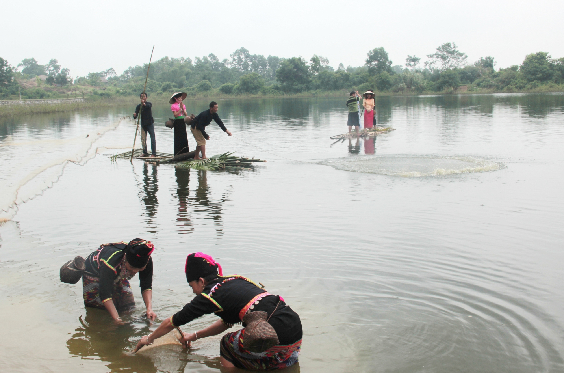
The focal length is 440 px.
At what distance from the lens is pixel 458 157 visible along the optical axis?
11.3 meters

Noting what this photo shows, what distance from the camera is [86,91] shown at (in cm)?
7106

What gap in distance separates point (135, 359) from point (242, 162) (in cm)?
786

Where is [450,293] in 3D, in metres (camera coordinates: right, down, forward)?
(1.56, 0.99, 4.11)

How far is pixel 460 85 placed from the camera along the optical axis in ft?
219

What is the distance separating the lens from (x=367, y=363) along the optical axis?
318 cm

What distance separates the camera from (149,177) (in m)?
10.0

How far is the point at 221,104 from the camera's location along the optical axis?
49875 mm

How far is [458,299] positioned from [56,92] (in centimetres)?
7245

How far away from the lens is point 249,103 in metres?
51.4

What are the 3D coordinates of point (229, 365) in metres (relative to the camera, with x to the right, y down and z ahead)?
(-0.37, 1.25, 3.09)

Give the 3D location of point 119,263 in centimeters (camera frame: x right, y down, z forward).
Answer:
(-130, 62, 356)

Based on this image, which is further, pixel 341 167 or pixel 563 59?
pixel 563 59

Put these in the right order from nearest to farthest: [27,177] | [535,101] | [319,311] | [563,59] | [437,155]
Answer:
[319,311] < [27,177] < [437,155] < [535,101] < [563,59]

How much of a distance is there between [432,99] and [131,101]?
1375 inches

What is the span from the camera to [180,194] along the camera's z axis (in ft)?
27.4

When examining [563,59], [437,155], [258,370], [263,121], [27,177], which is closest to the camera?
[258,370]

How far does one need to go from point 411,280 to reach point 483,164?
270 inches

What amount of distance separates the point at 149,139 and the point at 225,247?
13.5 meters

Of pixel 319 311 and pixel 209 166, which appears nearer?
pixel 319 311

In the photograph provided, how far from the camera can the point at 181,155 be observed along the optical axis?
37.4 feet

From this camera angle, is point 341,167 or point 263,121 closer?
point 341,167

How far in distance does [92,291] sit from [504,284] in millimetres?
3840
